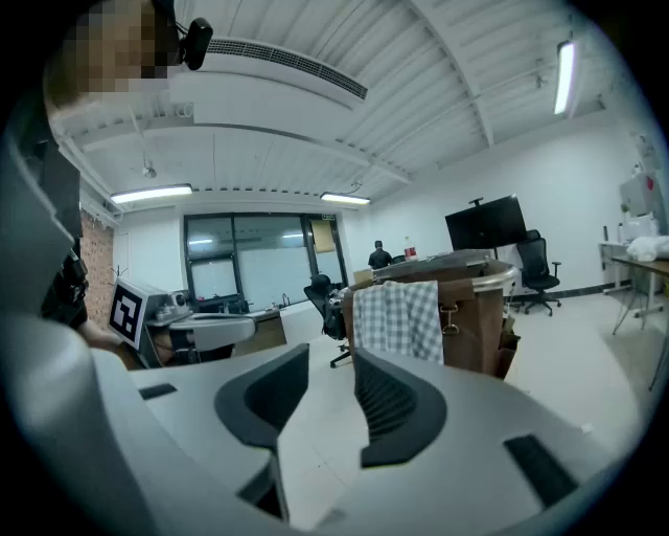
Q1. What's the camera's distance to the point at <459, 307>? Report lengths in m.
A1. around 0.24 m

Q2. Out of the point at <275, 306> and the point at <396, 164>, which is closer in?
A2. the point at <275, 306>

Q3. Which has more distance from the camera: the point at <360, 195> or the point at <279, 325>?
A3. the point at <360, 195>

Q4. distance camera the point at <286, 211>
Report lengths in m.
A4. around 3.57 m

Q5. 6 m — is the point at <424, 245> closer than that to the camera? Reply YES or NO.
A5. YES

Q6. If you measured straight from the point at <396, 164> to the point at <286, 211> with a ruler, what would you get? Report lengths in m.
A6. around 2.64 m

